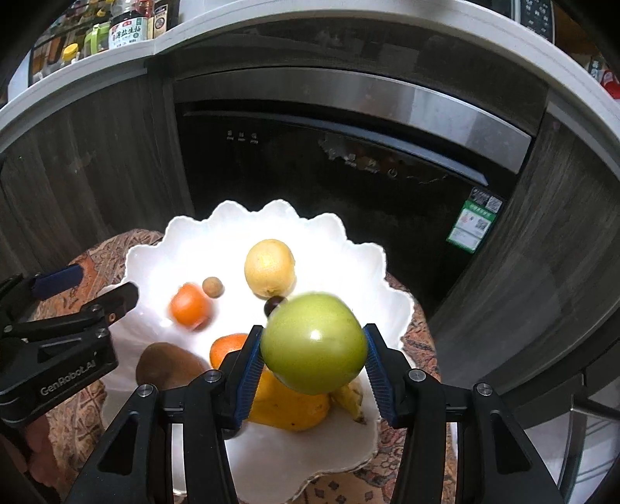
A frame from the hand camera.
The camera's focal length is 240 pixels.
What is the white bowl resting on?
A patterned cloth-like surface
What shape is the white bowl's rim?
Round with scalloped edges
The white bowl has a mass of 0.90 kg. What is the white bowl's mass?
0.90 kg
The green apple at pixel (314,343) vs point (112,261): is the first one farther from the camera? Yes or no?
no
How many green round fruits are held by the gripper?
There is one green round fruit in the gripper.
